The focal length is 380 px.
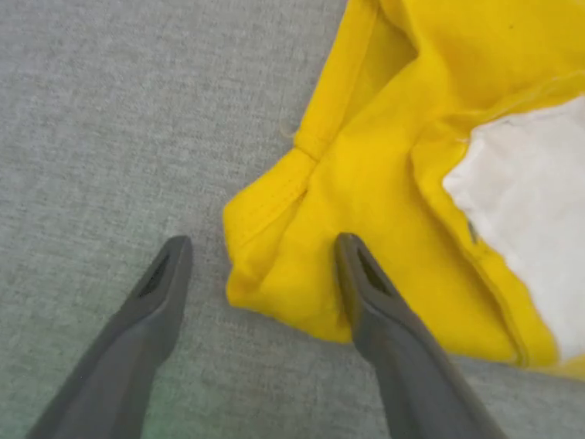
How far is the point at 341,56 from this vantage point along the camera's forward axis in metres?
0.13

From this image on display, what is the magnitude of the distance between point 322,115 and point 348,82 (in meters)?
0.02

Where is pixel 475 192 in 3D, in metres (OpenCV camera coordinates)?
(0.052, -0.008, 0.114)

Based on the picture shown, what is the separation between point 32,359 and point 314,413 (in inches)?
2.86

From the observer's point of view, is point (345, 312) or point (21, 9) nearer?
point (345, 312)

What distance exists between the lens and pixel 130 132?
0.12 m

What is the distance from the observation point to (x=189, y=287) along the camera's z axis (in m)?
0.10

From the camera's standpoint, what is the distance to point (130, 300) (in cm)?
8.1

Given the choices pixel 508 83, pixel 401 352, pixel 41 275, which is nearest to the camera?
pixel 401 352

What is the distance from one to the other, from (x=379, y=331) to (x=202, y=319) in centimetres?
4.5

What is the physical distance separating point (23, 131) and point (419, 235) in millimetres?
127

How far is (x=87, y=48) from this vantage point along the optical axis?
0.13 metres

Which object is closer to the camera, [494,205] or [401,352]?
[401,352]

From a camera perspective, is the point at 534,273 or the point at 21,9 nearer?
the point at 534,273

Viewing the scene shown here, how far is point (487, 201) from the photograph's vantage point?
0.11m

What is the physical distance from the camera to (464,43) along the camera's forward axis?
125 mm

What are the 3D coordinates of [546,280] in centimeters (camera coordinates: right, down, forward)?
(6.8, 1.6, 10.8)

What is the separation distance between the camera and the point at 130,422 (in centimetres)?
6.4

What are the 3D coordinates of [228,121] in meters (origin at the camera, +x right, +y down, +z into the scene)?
(-0.021, -0.032, 0.121)

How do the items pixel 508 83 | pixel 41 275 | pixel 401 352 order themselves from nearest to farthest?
1. pixel 401 352
2. pixel 41 275
3. pixel 508 83

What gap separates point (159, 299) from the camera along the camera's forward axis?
0.08 m

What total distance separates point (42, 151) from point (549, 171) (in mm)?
155
